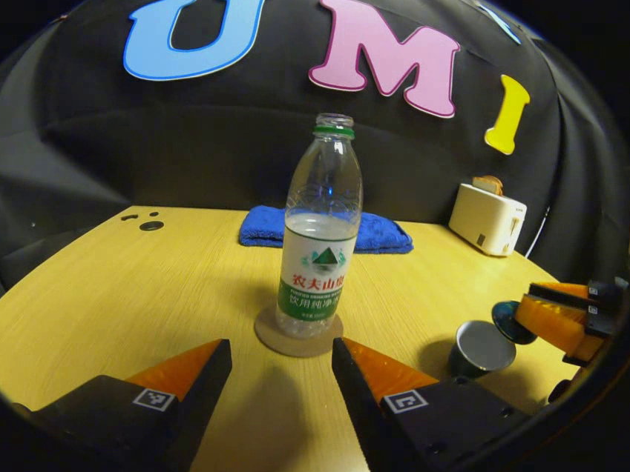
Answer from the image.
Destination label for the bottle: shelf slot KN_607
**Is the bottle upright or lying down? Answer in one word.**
Upright

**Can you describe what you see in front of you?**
A clear plastic bottle stands on a round coaster on a wooden table, with a folded blue cloth and a white toaster behind it and my gripper fingers in the foreground.

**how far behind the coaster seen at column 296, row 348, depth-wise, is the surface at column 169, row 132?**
149 mm.

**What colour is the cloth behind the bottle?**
The cloth is blue.

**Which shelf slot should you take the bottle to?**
Shelf slot KN_607

